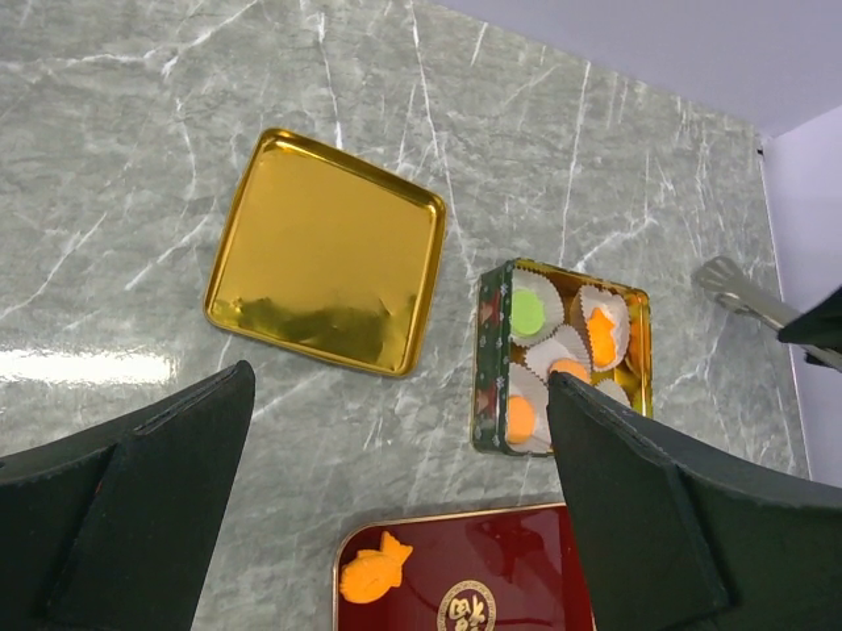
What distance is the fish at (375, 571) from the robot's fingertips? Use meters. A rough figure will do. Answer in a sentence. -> Right now, the fish at (375, 571) is 0.29m from the gripper tips.
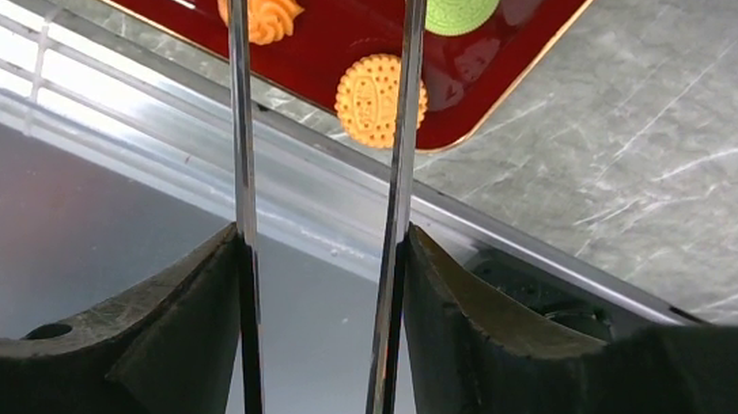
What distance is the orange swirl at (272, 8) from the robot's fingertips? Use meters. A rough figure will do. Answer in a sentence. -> Right now, the orange swirl at (272, 8) is 0.15m from the gripper tips.
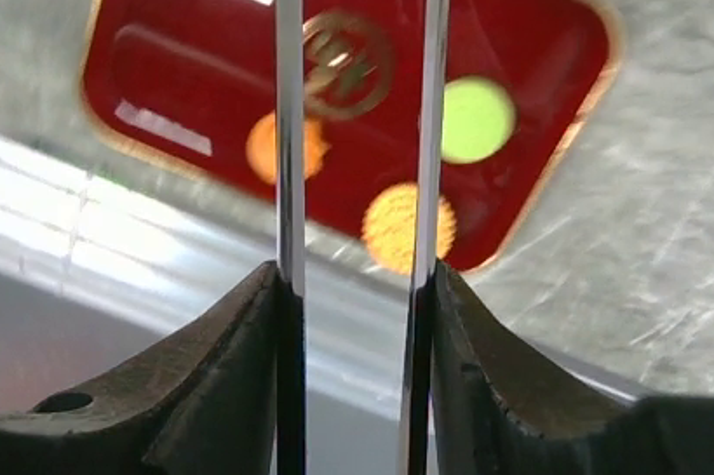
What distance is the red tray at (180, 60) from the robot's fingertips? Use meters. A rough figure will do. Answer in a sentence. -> Right now, the red tray at (180, 60) is 0.24m from the gripper tips.
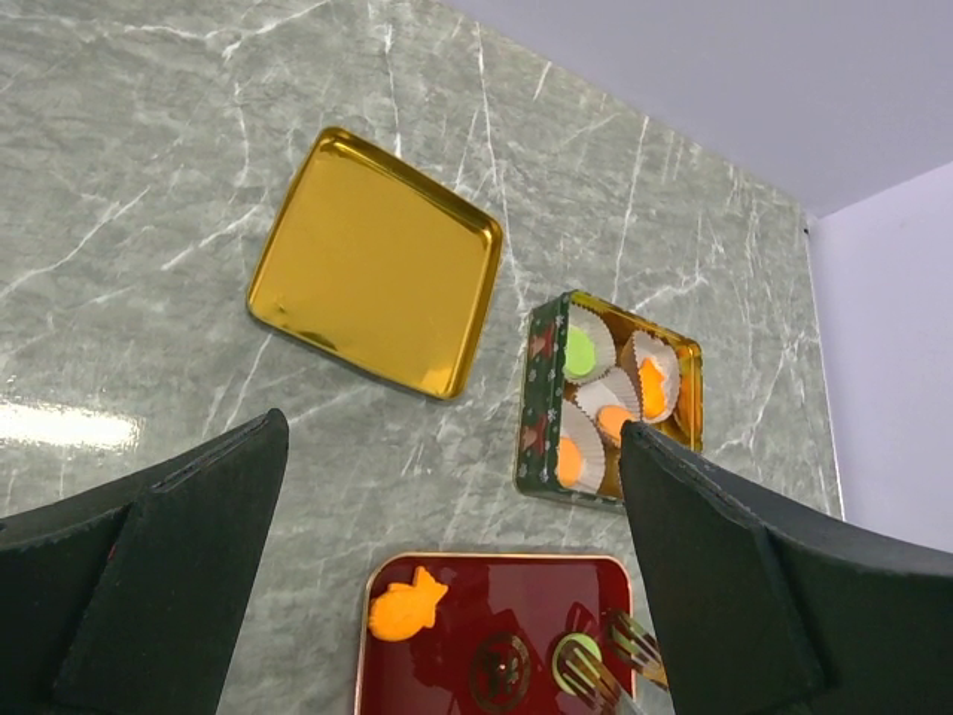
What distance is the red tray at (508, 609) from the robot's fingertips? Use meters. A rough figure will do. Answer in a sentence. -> Right now, the red tray at (508, 609) is 0.35m from the gripper tips.
